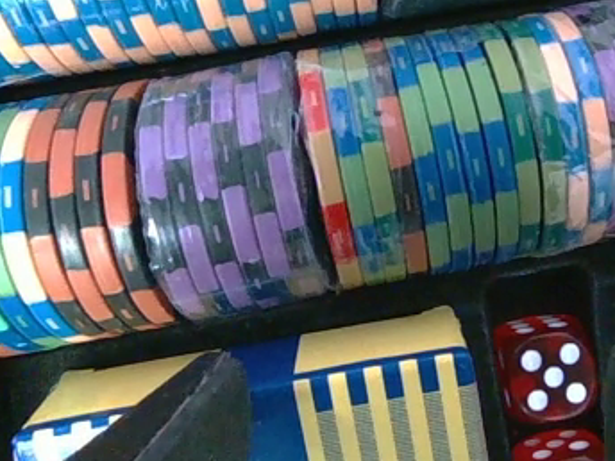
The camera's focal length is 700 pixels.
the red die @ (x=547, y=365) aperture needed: 0.016 m.
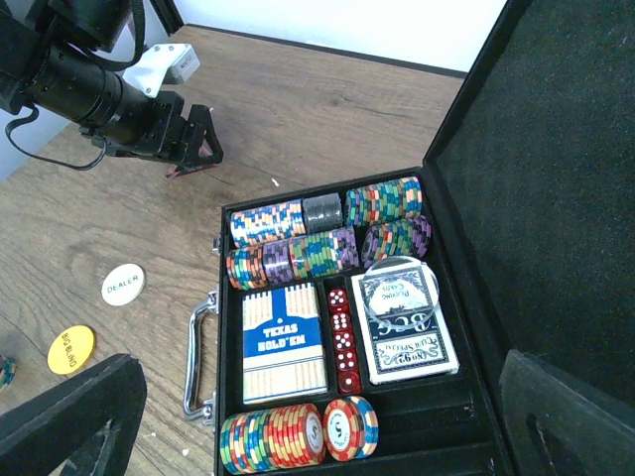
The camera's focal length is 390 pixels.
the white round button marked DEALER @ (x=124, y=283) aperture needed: 0.048 m.
